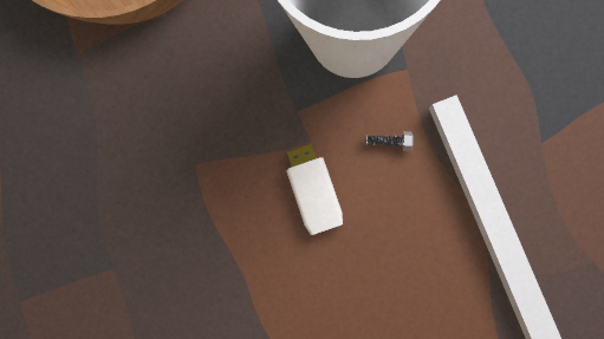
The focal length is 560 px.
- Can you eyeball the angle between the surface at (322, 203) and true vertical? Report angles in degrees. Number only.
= 90
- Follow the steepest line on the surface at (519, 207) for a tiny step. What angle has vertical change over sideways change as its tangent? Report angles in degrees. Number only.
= 0
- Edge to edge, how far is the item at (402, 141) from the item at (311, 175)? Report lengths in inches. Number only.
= 0.9
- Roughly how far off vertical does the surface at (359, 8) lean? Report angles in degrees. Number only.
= 90
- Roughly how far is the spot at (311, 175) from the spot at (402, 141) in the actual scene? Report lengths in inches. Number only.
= 2.0
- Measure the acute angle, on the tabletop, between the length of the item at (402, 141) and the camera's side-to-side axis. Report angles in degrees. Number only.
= 3
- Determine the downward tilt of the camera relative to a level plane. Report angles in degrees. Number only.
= 85
